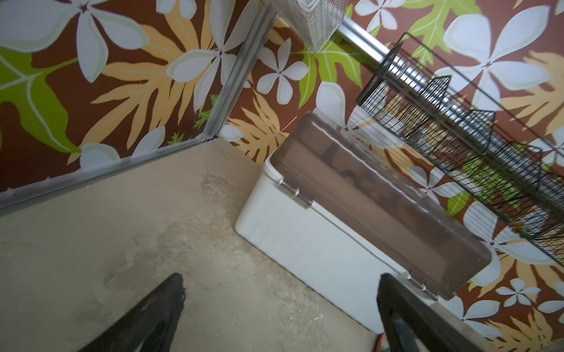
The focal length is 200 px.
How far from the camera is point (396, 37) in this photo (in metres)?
0.458

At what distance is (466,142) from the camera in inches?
17.45

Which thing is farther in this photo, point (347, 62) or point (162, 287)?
point (347, 62)

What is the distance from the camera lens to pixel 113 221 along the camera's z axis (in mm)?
239

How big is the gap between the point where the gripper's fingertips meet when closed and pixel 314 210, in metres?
0.189

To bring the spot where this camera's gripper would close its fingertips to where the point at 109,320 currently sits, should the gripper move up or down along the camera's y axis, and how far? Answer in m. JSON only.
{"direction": "down", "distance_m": 0.072}

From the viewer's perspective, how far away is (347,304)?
328mm

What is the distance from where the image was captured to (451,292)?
0.921 feet

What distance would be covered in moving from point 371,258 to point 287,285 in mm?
136

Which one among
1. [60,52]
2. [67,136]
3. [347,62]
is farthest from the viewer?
[347,62]

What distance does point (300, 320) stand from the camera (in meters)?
0.284

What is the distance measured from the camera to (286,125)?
0.573m

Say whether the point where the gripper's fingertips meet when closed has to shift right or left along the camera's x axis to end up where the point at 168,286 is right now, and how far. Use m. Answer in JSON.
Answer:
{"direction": "left", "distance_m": 0.047}

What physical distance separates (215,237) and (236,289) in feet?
0.262

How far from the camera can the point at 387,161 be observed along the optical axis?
1.784 feet

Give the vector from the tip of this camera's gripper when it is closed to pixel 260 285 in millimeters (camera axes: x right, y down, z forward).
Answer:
(-29, 102, 195)

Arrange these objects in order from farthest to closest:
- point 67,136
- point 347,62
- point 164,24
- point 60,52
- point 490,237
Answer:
point 490,237 → point 347,62 → point 164,24 → point 67,136 → point 60,52

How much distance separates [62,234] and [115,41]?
213 millimetres

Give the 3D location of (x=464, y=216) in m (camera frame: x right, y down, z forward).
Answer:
(0.511, 0.110, 0.545)

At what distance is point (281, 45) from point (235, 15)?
143 mm

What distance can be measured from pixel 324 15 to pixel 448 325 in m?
0.360

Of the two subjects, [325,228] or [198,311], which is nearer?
[198,311]

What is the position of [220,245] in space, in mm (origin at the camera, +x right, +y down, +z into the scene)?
(-92, 101, 300)

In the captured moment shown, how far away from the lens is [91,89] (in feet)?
0.809

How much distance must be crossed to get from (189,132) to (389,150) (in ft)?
1.780

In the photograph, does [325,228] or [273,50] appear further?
[273,50]

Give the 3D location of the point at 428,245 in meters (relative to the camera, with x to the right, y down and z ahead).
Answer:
(0.201, 0.091, 0.267)
